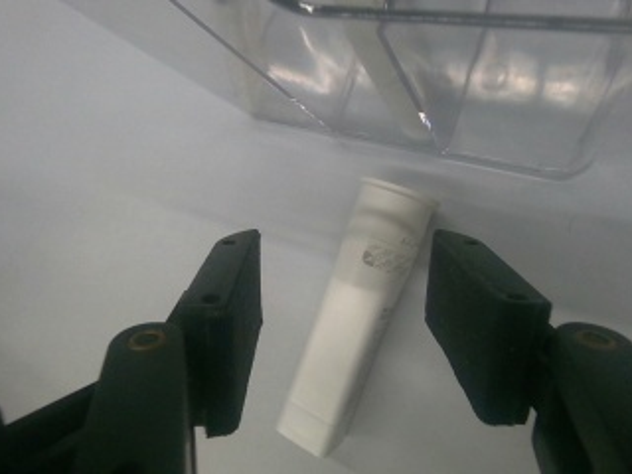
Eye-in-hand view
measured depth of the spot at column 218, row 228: 0.184m
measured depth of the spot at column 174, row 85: 0.201m
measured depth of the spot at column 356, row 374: 0.134m
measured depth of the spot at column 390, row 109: 0.120m
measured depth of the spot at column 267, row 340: 0.169m
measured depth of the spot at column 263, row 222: 0.176m
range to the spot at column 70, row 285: 0.217m
